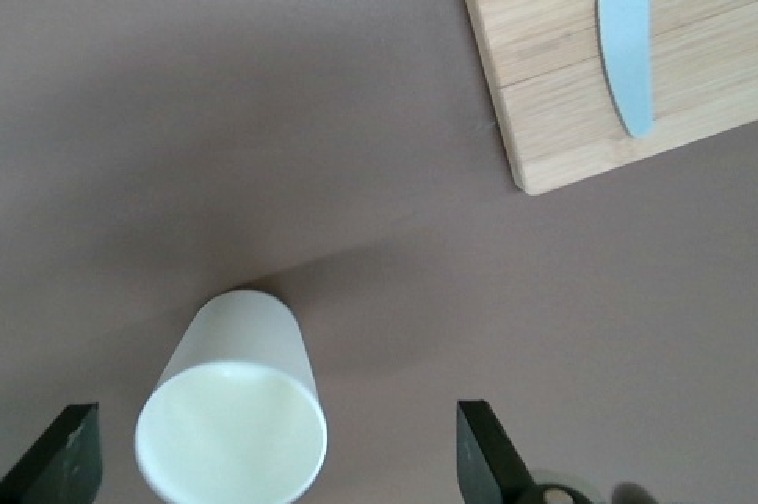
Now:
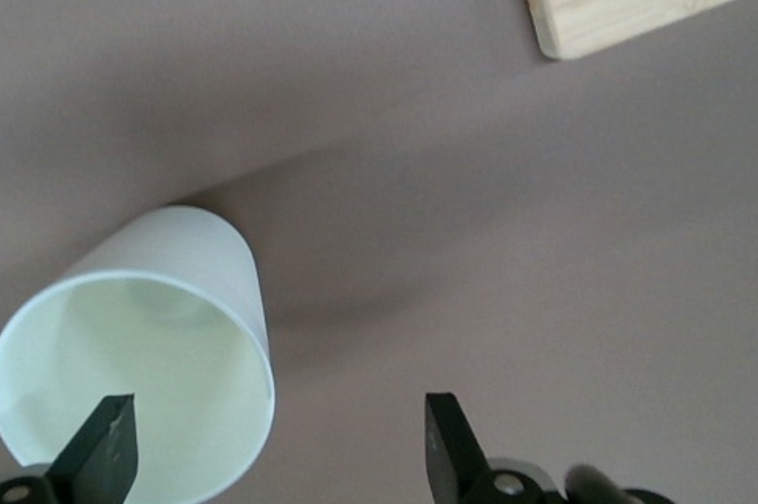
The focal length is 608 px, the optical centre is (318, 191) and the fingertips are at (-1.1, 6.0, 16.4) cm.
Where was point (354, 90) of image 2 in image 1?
[377, 208]
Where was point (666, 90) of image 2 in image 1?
[605, 212]
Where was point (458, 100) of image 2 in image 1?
[454, 218]
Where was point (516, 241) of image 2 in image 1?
[498, 316]
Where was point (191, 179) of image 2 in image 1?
[250, 271]
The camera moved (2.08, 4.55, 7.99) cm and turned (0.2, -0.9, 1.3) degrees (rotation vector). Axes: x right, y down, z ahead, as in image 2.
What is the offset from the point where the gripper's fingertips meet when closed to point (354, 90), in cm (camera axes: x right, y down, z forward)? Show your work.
Same point in image 1: (377, 208)
Lens distortion: small
Without the rotation = (377, 208) rotated by (-0.2, 0.9, -1.3) degrees = (387, 209)
Shift in y = 209 - 90 = 119 px
Pixels from centre = 209 - 191 = 18 px
Depth = (focal length * move down - pixels from centre * move ahead) / shift = (608 * 4.55 - 18 * 7.99) / 119 = (2766.4 - 143.82) / 119 = 2622.58 / 119 = 22.0 cm
Right of the camera = (x - centre x) * depth / focal length = (354 - 318) * 22.0 / 608 = 1.3 cm
Down from the camera = (y - centre y) * depth / focal length = (90 - 191) * 22.0 / 608 = -3.7 cm
Offset = (right, down, depth) - fingertips = (1.3, -3.7, 22.0) - (-1.1, 6.0, 16.4) = (2.4, -9.7, 5.6) cm
If I closed now, would that point be between the fingertips? no
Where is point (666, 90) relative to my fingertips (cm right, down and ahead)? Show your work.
Same point in image 1: (605, 212)
Lens distortion: small
Without the rotation = (605, 212) rotated by (-0.2, 0.9, -1.3) degrees = (617, 208)
Shift in y = 208 - 90 = 118 px
Pixels from centre = 208 - 191 = 17 px
Depth = (focal length * move down - pixels from centre * move ahead) / shift = (608 * 4.55 - 17 * 7.99) / 118 = (2766.4 - 135.83) / 118 = 2630.57 / 118 = 22.3 cm
Right of the camera: about 12.9 cm
Down from the camera: about -3.8 cm
Offset = (right, down, depth) - fingertips = (12.9, -3.8, 22.3) - (-1.1, 6.0, 16.4) = (14.0, -9.8, 5.9) cm
If I closed now, would that point be between the fingertips? no
